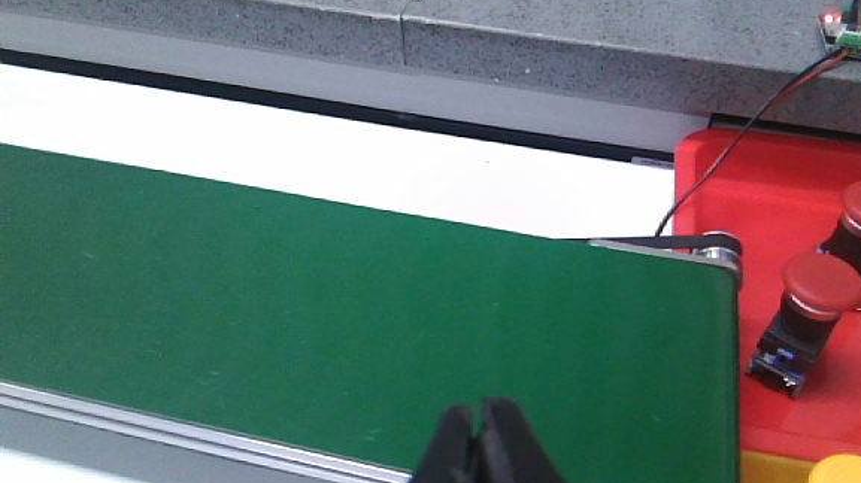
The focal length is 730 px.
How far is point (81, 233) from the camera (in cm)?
39.1
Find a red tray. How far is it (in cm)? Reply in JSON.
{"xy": [773, 194], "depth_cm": 51.6}
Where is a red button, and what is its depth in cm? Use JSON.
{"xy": [824, 285], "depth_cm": 35.7}
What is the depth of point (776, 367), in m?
0.391
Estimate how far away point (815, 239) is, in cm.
48.8
